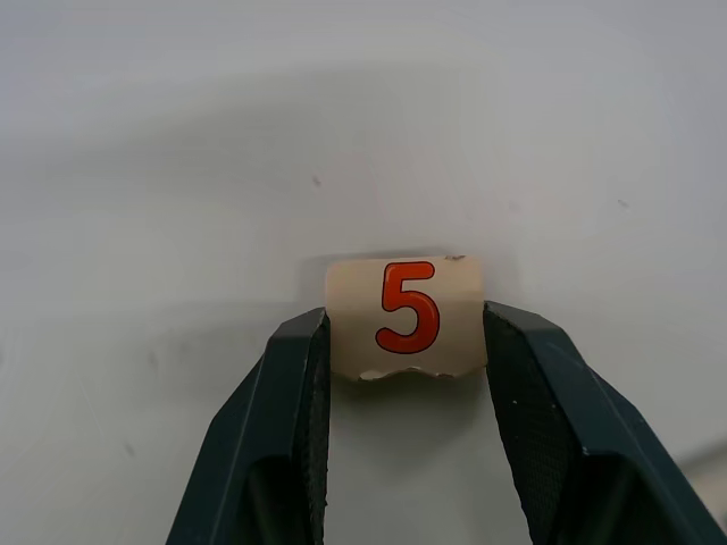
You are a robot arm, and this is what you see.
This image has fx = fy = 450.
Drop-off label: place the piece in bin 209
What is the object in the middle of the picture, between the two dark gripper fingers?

It is a small beige tile with a red number 5 on it.

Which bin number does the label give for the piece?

Bin 209

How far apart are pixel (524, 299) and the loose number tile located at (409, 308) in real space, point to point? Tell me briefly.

~3.3 cm

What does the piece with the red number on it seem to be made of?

Wood or cardboard

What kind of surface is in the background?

A plain whitish surface with small marks

